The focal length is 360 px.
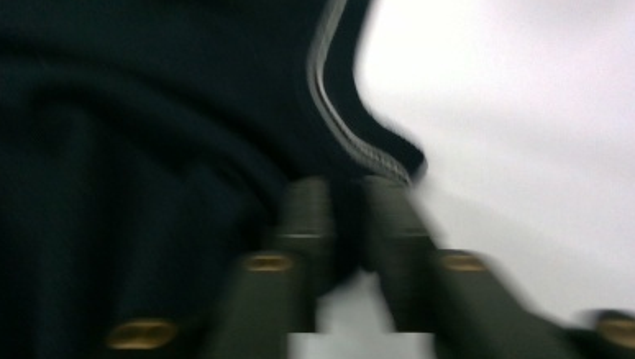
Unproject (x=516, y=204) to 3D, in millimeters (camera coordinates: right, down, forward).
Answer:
(76, 9, 137)

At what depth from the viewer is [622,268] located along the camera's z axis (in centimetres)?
12.3

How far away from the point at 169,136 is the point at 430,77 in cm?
12.5

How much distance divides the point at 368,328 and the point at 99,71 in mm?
179

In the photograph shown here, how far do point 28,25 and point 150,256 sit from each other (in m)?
0.185

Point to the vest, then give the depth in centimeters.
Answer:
(130, 109), 16.7 centimeters

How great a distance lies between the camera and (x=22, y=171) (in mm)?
158

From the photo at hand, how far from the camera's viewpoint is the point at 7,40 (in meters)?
0.201

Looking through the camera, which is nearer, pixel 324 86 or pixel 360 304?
pixel 360 304

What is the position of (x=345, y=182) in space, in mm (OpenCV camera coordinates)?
(10, 1, 133)

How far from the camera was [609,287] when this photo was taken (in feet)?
0.393

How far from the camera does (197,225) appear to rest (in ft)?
0.412

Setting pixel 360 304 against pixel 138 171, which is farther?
pixel 138 171

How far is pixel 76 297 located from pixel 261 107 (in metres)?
0.104

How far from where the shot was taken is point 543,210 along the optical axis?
135mm

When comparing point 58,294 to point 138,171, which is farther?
point 138,171

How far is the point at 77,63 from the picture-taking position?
0.615 feet

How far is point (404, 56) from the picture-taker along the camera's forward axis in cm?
18.0
